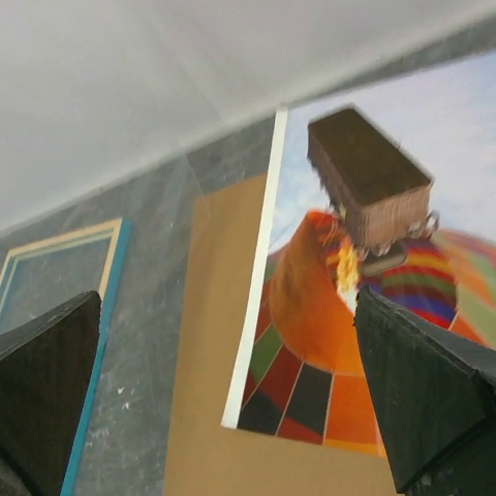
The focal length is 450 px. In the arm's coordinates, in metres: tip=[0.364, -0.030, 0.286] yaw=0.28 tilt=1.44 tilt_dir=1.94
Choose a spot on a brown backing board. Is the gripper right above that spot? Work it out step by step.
Brown backing board: at (231, 462)
Spot straight below the gripper: (432, 417)
Offset right in the image: about -0.192 m
Offset up in the image: about -0.024 m
Image right, in the arm's axes = (cos(yaw), sin(yaw)) = (cos(0.28), sin(0.28)) = (0.961, 0.276)
Image up, in the arm's axes = (-sin(yaw), cos(yaw)) = (-0.276, 0.961)
Move = offset right * image right + offset up * image up = -0.192 * (0.961, 0.276) + (-0.024) * (-0.276, 0.961) = (-0.178, -0.076) m
New position = tip + move = (0.364, -0.030) + (-0.178, -0.076) = (0.186, -0.106) m
Distance to move = sqrt((-0.178)^2 + (-0.076)^2) = 0.194 m
Lined up (within 0.02 m)? 0.194 >= 0.02, so no
